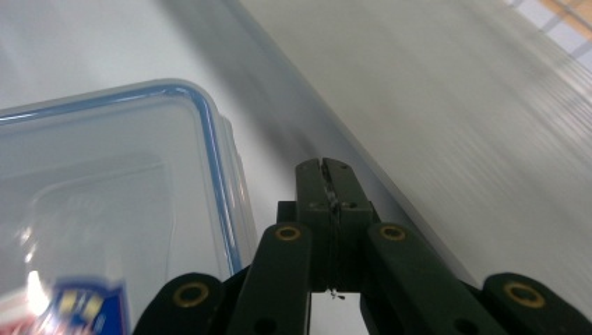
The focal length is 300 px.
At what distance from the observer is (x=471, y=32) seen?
20.0 centimetres

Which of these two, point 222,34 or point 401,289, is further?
point 222,34

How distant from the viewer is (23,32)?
0.20 metres

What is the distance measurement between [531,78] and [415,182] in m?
0.11

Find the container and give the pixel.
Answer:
(105, 196)

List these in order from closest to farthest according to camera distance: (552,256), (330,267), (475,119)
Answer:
(330,267) → (552,256) → (475,119)

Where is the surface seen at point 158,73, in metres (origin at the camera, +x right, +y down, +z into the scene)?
(-0.089, -0.061, 0.196)

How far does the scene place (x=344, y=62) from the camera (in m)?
0.19

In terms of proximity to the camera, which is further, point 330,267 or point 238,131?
point 238,131

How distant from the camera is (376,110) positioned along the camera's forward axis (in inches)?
7.02

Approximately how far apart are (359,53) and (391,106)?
0.04 m

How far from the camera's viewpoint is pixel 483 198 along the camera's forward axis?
163 millimetres

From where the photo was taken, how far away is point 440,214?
0.524 feet

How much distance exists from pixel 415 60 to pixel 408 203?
9.2cm

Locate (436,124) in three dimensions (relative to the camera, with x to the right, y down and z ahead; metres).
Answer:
(0.082, -0.025, 0.177)

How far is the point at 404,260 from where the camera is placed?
6.3 cm

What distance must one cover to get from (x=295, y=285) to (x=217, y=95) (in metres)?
0.16

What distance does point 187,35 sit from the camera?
205 mm
